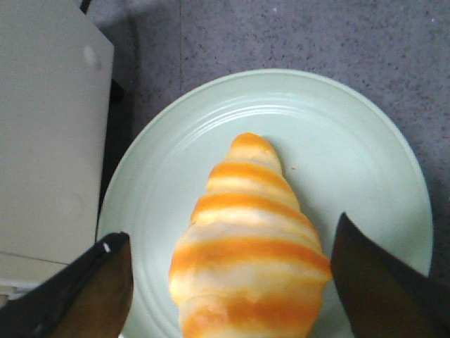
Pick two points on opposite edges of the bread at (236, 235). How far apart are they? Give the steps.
True size ≈ 7.0 cm
Opposite edges: (181, 235), (318, 235)
Apparent size = 318 - 181 = 137 px
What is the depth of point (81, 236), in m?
0.21
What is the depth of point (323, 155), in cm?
22.0
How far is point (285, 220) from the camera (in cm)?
16.7
